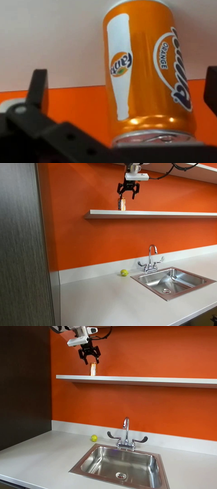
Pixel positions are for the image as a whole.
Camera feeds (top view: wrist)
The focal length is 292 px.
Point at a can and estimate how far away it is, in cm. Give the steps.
Pixel: (143, 65)
Edges: (105, 76), (184, 67)
Span in the image = sqrt((184 - 105)^2 + (76 - 67)^2) = 80 px
Physical span: about 5.2 cm
Depth = focal length * physical span / span in the image = 292 * 5.2 / 80 = 19.0 cm
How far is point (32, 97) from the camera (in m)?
0.126
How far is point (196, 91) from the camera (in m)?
0.330
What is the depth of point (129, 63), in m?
0.190
